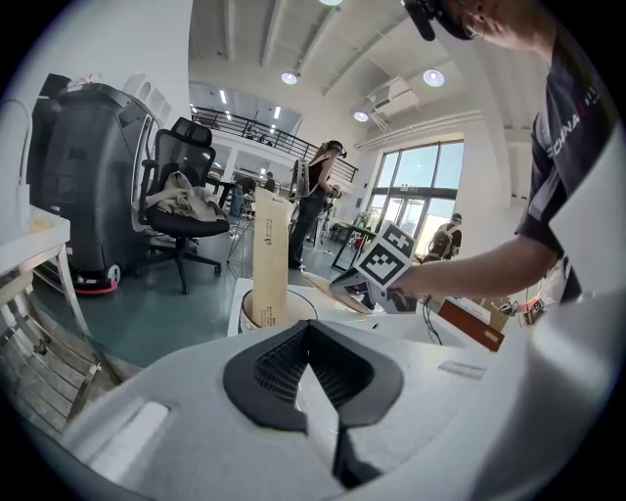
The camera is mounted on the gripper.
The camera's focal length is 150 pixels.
Question: How far off is the spot at (263,233) from whoever took this picture?
(1) 0.08 m
(2) 0.15 m
Answer: 2

Question: distance camera the cup seen at (302,307)
(1) 0.28 m
(2) 0.16 m
Answer: 2

Question: How distant is the spot at (209,273) from the cup seen at (302,307)?
(1) 1.21 m
(2) 0.83 m
(3) 2.56 m
(4) 1.76 m
Answer: 1

Question: In terms of depth, which comes first from the camera: the spot at (320,250) or the spot at (238,152)?
(1) the spot at (320,250)
(2) the spot at (238,152)
Answer: 1

